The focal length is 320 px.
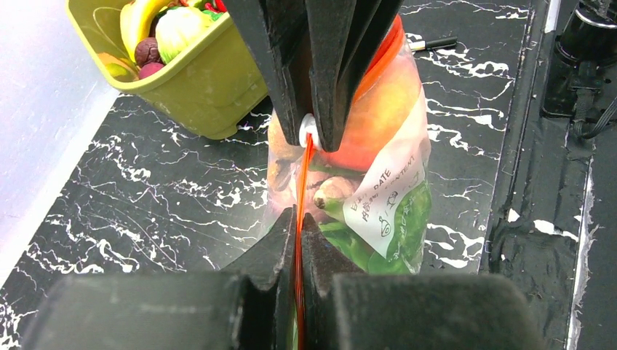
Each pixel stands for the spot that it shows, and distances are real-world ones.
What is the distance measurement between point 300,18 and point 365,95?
0.06 metres

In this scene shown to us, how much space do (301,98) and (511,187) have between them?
0.32 metres

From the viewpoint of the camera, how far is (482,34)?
1.399 ft

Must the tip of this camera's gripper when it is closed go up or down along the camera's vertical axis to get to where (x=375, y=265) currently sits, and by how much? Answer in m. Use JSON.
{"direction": "down", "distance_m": 0.032}

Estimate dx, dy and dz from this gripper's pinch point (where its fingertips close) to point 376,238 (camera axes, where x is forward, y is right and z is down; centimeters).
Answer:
(2.4, 4.2, 1.5)

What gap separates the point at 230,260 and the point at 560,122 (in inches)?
16.98

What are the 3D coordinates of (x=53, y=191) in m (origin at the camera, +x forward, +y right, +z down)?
(0.598, -0.480, 0.026)

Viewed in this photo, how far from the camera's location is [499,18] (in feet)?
1.40

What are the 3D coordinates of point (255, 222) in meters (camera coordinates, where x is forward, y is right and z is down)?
(0.430, -0.065, 0.060)

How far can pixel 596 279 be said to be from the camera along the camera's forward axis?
0.943 feet

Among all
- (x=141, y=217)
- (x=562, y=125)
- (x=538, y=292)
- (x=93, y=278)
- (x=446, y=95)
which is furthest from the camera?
(x=141, y=217)

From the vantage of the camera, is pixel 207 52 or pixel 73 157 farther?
pixel 73 157

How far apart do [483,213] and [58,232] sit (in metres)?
0.67

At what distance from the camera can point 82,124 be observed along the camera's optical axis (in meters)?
0.63

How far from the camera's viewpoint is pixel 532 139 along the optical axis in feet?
1.17

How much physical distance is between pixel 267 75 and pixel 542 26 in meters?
0.46

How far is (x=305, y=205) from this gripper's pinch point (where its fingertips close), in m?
0.006

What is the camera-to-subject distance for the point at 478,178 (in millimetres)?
357

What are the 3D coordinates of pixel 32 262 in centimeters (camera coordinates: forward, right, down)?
(54.4, -47.4, 14.7)

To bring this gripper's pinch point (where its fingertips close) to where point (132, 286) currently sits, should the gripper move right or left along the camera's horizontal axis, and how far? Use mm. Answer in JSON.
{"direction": "left", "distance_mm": 16}

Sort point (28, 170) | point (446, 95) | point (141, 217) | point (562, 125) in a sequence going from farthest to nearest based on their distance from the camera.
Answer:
1. point (28, 170)
2. point (141, 217)
3. point (446, 95)
4. point (562, 125)

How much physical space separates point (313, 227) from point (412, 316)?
0.09 metres

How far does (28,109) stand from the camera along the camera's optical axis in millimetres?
551

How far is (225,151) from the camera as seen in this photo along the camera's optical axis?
49.7 cm

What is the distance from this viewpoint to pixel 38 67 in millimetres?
553

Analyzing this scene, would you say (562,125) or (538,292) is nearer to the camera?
(538,292)

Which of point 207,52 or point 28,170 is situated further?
point 28,170
